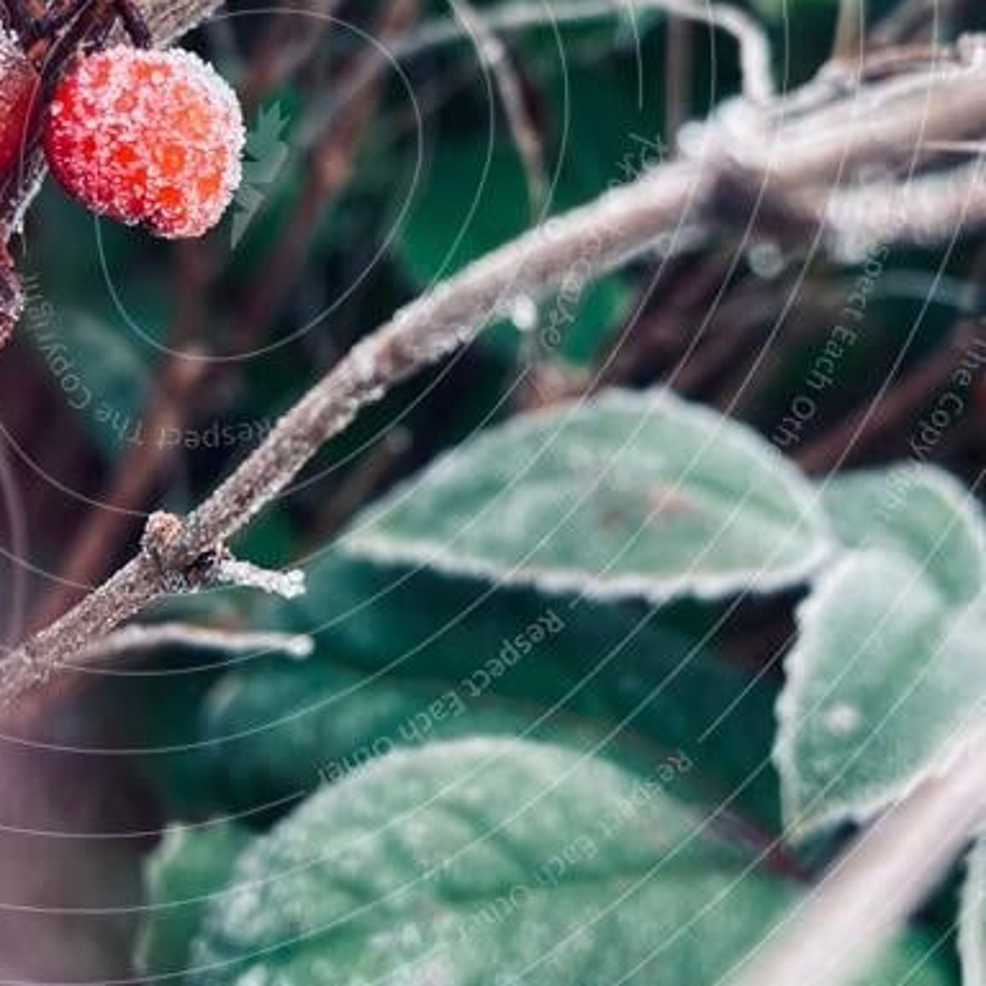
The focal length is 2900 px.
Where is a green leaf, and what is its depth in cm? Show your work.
Location: (471, 933)
Edges: (198, 984), (779, 882)
Apparent size = √((779 - 198)² + (984 - 882)²) = 590 px
Actual size ≈ 3.4 cm
Distance = focal length · actual size / apparent size = 2900 · 3.4 / 590 = 16.7 cm
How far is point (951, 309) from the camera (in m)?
0.188
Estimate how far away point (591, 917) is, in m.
0.171
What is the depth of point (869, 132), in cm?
17.3
